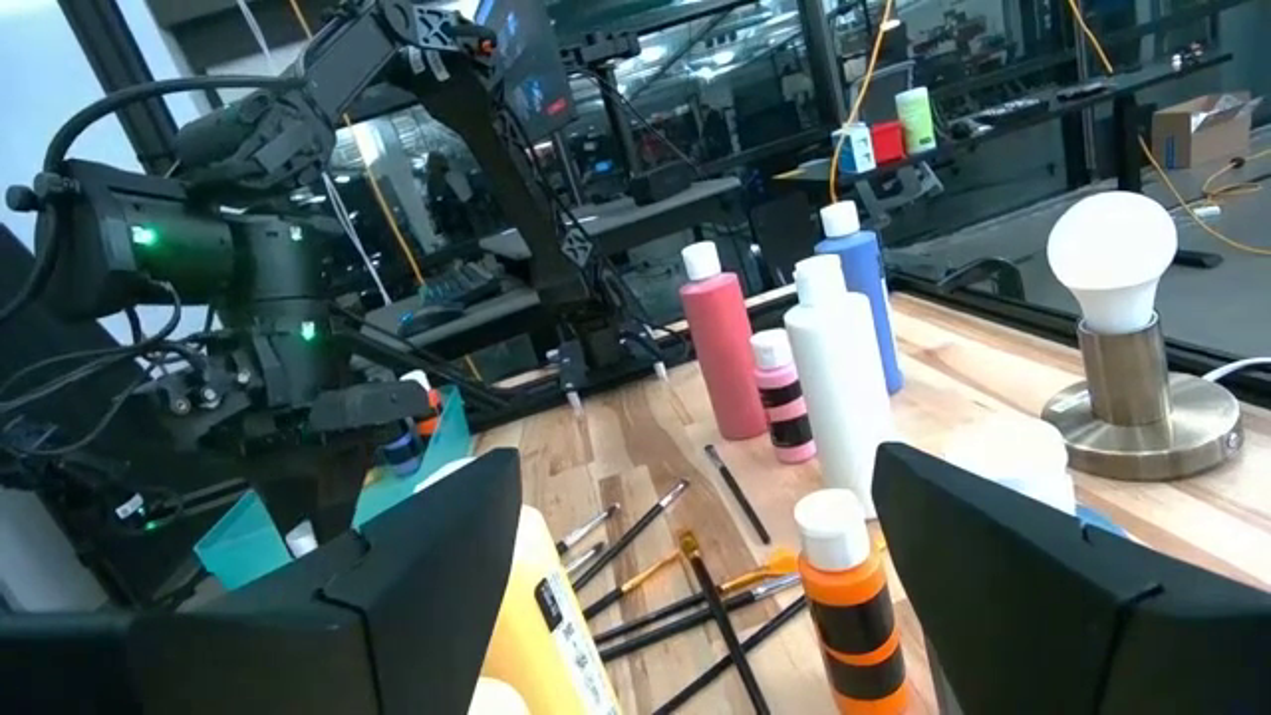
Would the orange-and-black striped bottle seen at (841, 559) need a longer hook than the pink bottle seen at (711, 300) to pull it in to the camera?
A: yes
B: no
B
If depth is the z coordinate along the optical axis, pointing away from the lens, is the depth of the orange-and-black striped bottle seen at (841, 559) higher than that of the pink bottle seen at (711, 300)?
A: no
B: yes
A
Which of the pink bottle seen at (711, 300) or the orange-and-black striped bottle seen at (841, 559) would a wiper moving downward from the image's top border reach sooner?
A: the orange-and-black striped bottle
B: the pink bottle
B
